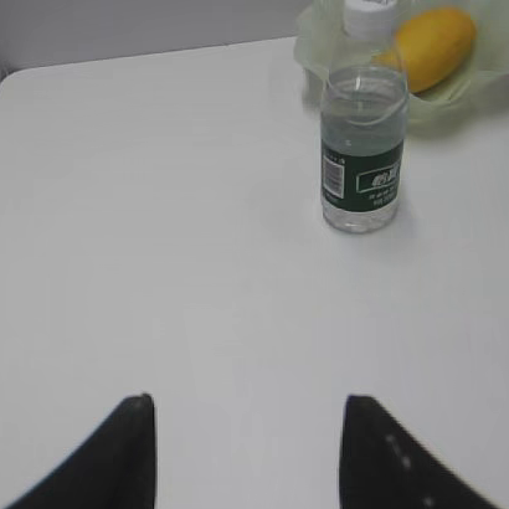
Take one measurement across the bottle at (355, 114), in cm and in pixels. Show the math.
Actual span: about 5.6 cm
Endpoints: (320, 111), (404, 119)
Apparent span = sqrt((404 - 320)^2 + (119 - 111)^2) = 84 px
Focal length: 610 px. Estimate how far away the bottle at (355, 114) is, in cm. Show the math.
Distance from the camera = focal length * actual span / apparent span = 610 * 5.6 / 84 = 40.7 cm
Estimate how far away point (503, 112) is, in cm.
54.9
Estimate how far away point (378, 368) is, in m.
0.39
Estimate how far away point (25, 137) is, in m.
0.61
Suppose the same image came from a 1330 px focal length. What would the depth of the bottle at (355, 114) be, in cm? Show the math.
Distance from the camera = focal length * actual span / apparent span = 1330 * 5.6 / 84 = 88.7 cm
